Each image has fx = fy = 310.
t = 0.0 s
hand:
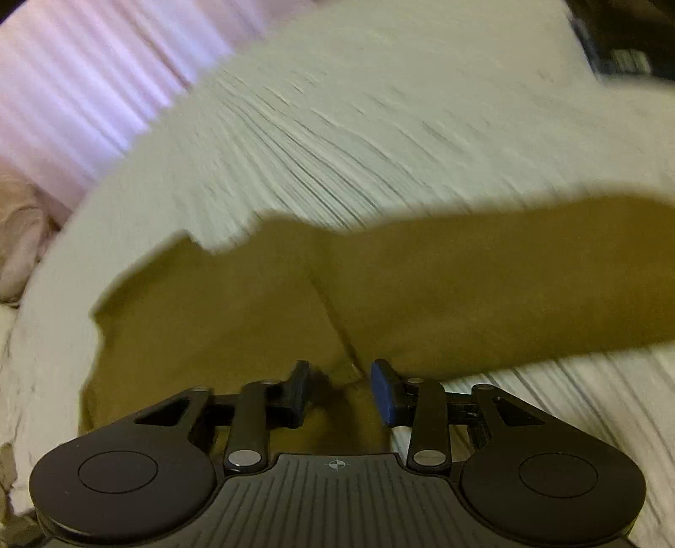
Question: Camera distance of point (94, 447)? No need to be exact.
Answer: approximately 5 centimeters

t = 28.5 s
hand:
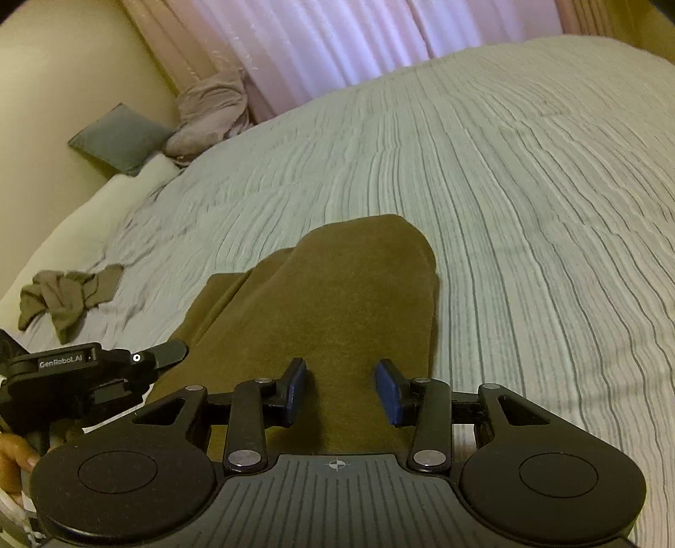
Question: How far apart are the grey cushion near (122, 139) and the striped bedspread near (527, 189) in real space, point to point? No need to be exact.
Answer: approximately 161 centimeters

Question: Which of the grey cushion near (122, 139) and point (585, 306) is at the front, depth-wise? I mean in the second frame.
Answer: point (585, 306)

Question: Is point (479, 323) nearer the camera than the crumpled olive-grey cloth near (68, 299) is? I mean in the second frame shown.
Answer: yes

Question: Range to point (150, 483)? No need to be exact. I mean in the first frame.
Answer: approximately 4 centimeters

